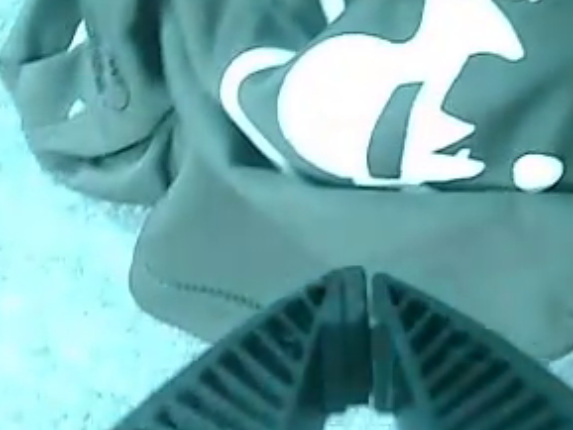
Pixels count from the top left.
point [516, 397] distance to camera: 10 cm
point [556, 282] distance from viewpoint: 21 cm
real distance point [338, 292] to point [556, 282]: 10 cm
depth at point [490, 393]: 10 cm
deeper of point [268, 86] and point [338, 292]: Point [268, 86]
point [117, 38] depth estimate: 22 cm
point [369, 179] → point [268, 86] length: 3 cm
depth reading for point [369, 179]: 20 cm
